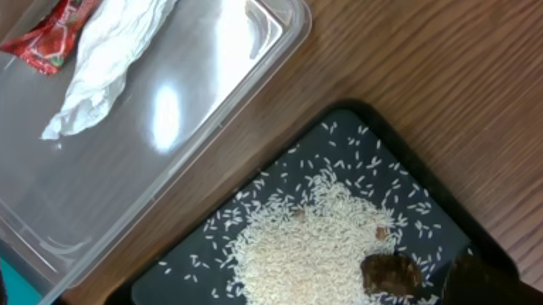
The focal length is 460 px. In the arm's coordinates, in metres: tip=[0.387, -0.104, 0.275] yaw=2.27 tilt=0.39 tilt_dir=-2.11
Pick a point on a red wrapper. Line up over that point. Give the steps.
Red wrapper: pixel (44, 47)
Going straight down, the gripper lands at: (268, 129)
Offset right in the image: about -0.181 m
Offset up in the image: about 0.066 m
Image right, in the arm's axes = (cos(yaw), sin(yaw)) = (cos(2.27), sin(2.27)) = (-0.644, 0.765)
Image up, in the arm's axes = (-sin(yaw), cos(yaw)) = (-0.765, -0.644)
Move = offset right * image right + offset up * image up = -0.181 * (-0.644, 0.765) + 0.066 * (-0.765, -0.644) = (0.066, -0.181) m
Target = tip + move = (0.387, -0.104) + (0.066, -0.181) = (0.453, -0.285) m
Distance to move = sqrt(0.066^2 + (-0.181)^2) = 0.193 m
Lined up before the move (within 0.02 m)? 0.193 >= 0.02, so no
